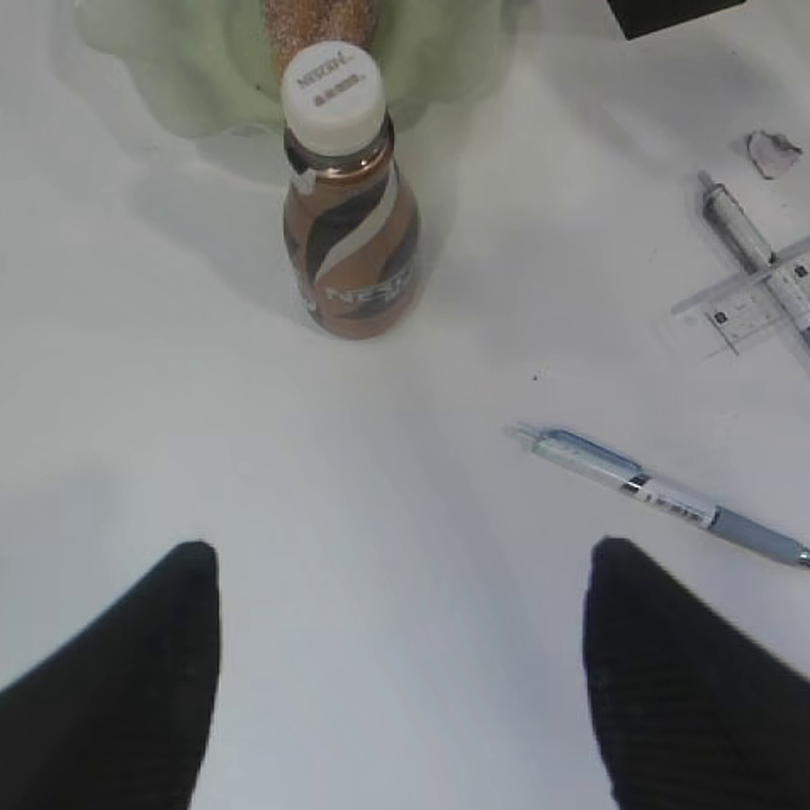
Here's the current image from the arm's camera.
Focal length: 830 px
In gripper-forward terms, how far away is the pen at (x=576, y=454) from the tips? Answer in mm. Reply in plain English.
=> Projected onto the approach axis, the distance from the fingertips to the pen at (x=576, y=454) comes to 242 millimeters.
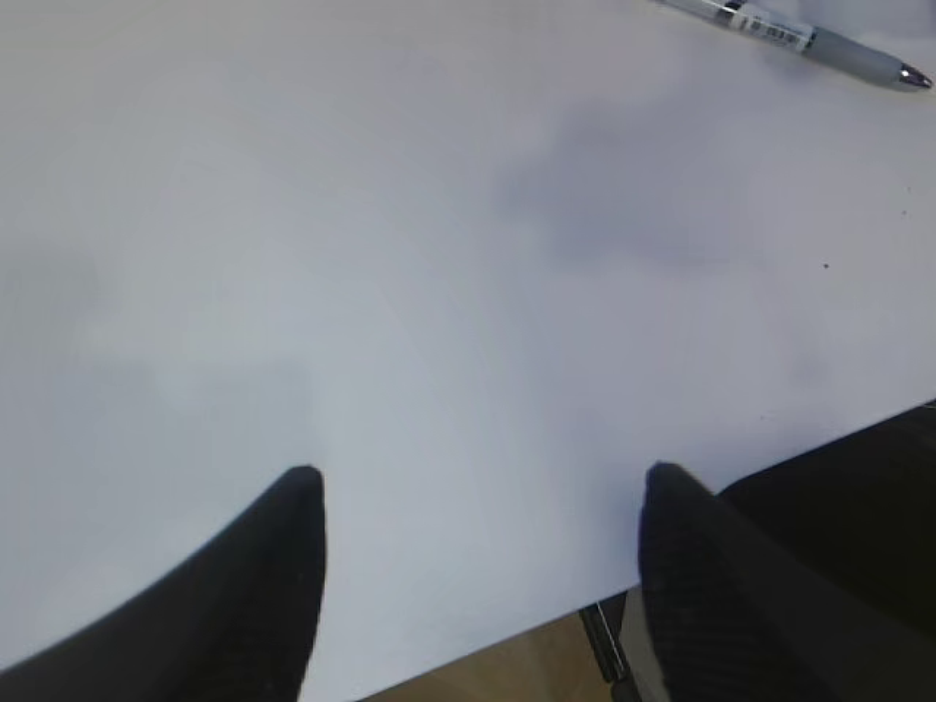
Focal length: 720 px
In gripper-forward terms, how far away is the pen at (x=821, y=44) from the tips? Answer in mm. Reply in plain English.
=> Projected onto the approach axis, the distance from the fingertips to the pen at (x=821, y=44) comes to 234 millimeters.
